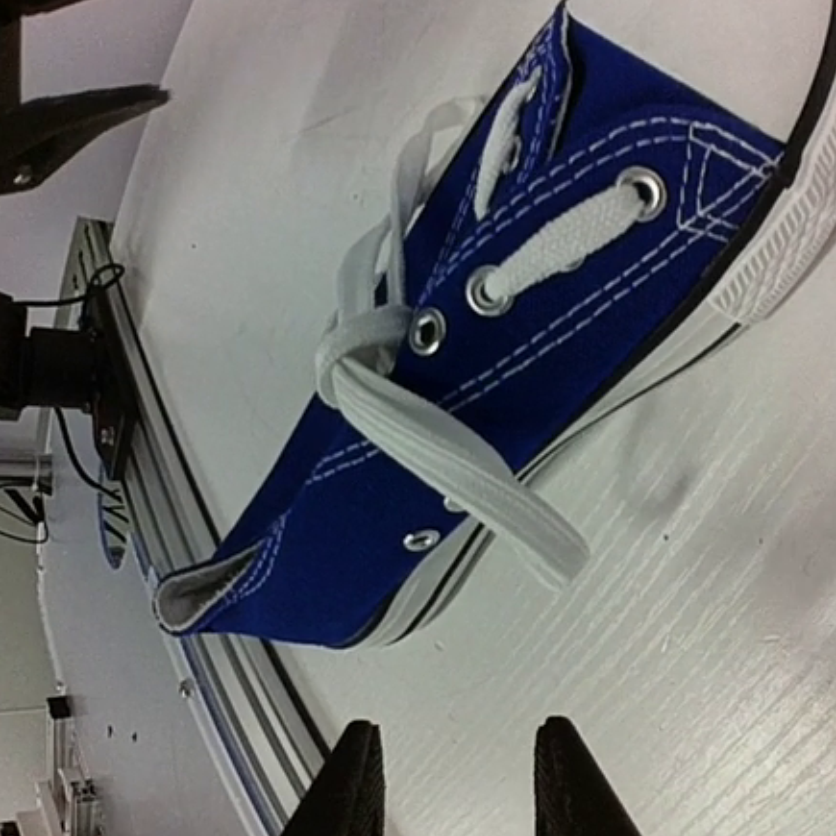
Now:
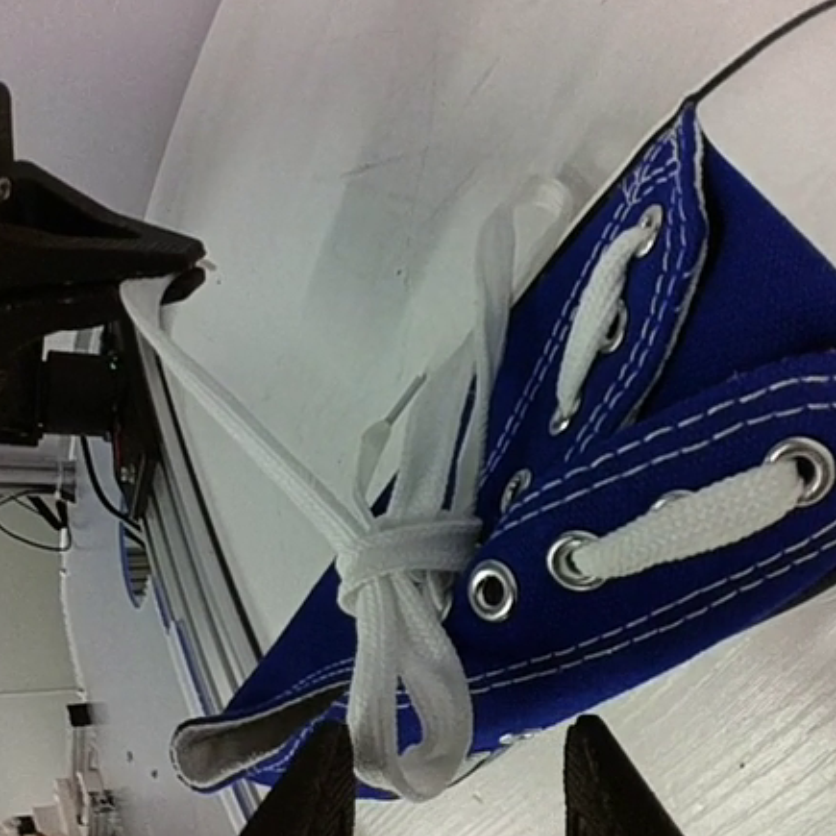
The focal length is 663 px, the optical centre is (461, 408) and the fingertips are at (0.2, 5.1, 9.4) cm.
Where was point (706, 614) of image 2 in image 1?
[591, 324]
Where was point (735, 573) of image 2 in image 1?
[606, 283]
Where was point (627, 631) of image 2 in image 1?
[532, 346]
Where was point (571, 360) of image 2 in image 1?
[481, 186]
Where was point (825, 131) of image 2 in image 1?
out of view
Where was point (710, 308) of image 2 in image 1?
[576, 117]
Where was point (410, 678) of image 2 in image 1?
[374, 419]
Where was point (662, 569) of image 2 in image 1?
[549, 283]
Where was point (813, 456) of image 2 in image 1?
[648, 180]
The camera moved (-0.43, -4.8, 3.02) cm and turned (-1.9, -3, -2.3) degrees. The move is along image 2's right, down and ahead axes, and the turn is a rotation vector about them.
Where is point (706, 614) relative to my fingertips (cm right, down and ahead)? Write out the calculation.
In image 1: (591, 324)
Lens distortion: noticeable, but triangulation still works here
Corrected for the turn = (591, 324) rotated by (1.9, 3, 2.3) degrees = (632, 307)
Parallax in y = 307 - 614 = -307 px
Pixels from centre = 307 - 408 = -101 px
Depth = (focal length * move down - pixels from centre * move ahead) / parallax = (663 * (-4.8) - (-101) * 3.02) / (-307) = (-3182.4 - (-305.02)) / (-307) = -2877.38 / (-307) = 9.4 cm
Right of the camera ≈ 3.8 cm
Down from the camera ≈ 3.2 cm
Offset = (right, down, depth) - fingertips = (3.8, 3.2, 9.4) - (0.2, 5.1, 9.4) = (3.6, -1.9, 0.0) cm
Would the fingertips close on that exact spot? maybe
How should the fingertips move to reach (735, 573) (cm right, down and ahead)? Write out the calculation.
In image 1: (606, 283)
Lens distortion: noticeable, but triangulation still works here
Corrected for the turn = (606, 283) rotated by (1.9, 3, 2.3) degrees = (649, 265)
Parallax in y = 265 - 573 = -308 px
Pixels from centre = 265 - 408 = -143 px
Depth = (focal length * move down - pixels from centre * move ahead) / parallax = (663 * (-4.8) - (-143) * 3.02) / (-308) = (-3182.4 - (-431.86)) / (-308) = -2750.54 / (-308) = 8.9 cm
Right of the camera ≈ 4.0 cm
Down from the camera ≈ 2.4 cm
Offset = (right, down, depth) - fingertips = (4.0, 2.4, 8.9) - (0.2, 5.1, 9.4) = (3.8, -2.7, -0.5) cm
Would the fingertips close on that exact spot? no
